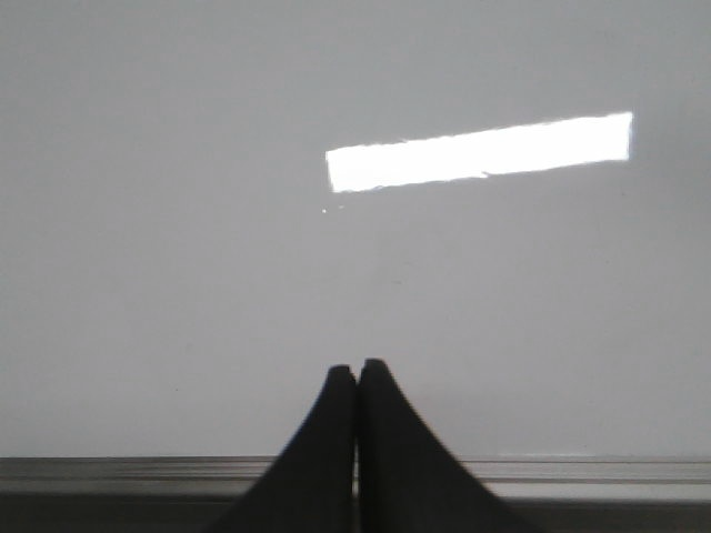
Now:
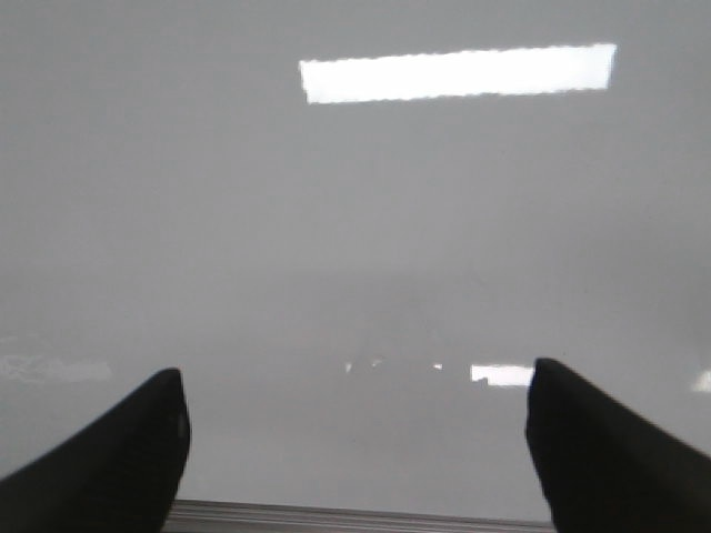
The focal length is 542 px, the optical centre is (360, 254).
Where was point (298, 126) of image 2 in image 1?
[300, 61]
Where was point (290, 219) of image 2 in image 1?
[294, 149]
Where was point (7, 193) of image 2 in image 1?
[14, 152]
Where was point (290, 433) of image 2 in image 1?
[298, 373]
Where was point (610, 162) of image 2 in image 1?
[628, 63]
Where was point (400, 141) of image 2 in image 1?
[404, 65]
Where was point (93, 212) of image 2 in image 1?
[97, 161]
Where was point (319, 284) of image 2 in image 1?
[326, 212]
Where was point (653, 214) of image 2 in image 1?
[684, 109]
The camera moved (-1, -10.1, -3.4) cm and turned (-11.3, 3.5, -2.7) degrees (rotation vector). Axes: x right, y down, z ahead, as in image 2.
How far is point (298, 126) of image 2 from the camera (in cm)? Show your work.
Match in image 1: (300, 61)
Lens distortion: small
Corrected for the turn = (300, 61) rotated by (11.3, -3.5, 2.7) degrees = (271, -77)
Disparity in y = -77 - 126 = -203 px
Pixels from centre = -77 - 254 = -331 px
Depth = (focal length * move down - pixels from centre * move ahead) / disparity = (542 * (-10.1) - (-331) * (-3.4)) / (-203) = (-5474.2 - 1125.4) / (-203) = -6599.6 / (-203) = 32.5 cm
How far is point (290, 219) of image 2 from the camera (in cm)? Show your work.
Match in image 1: (294, 149)
Lens distortion: small
Corrected for the turn = (294, 149) rotated by (11.3, -3.5, 2.7) degrees = (263, 26)
Disparity in y = 26 - 219 = -193 px
Pixels from centre = 26 - 254 = -228 px
Depth = (focal length * move down - pixels from centre * move ahead) / disparity = (542 * (-10.1) - (-228) * (-3.4)) / (-193) = (-5474.2 - 775.2) / (-193) = -6249.4 / (-193) = 32.4 cm
